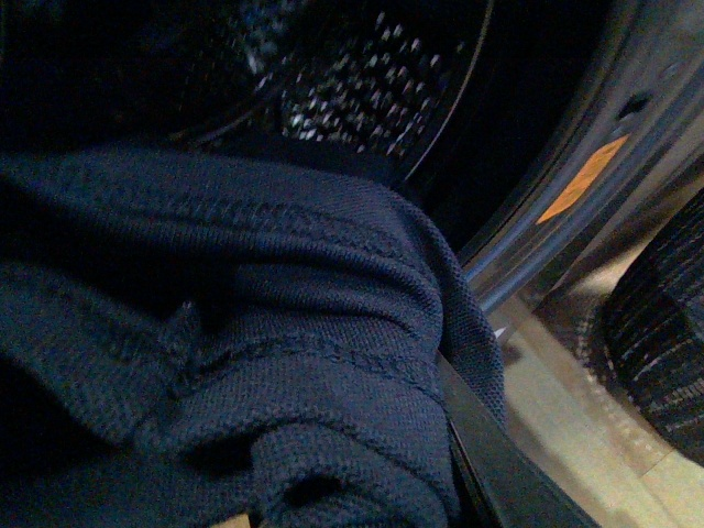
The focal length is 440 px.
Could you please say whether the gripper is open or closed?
I'm afraid I can't tell, because the fabric hides most of the gripper.

How far from the camera would you say the cloth at (276,331) is?
2.7 inches

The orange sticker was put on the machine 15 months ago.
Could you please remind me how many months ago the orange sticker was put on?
It was put on 15 months ago.

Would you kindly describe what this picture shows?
The picture shows a bunched-up dark blue fabric in front of what looks like the open drum of a washing machine or dryer, with an orange sticker on the rim and a dark textured object on the light floor to the right.

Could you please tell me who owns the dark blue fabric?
I'm sorry, but the photo can't show who owns it.

Straight-line distance, the cloth at (276,331) to the spot at (261,341)?
0.1 inches

Along the viewing direction, how far away is the spot at (261,341)?
2.6 inches

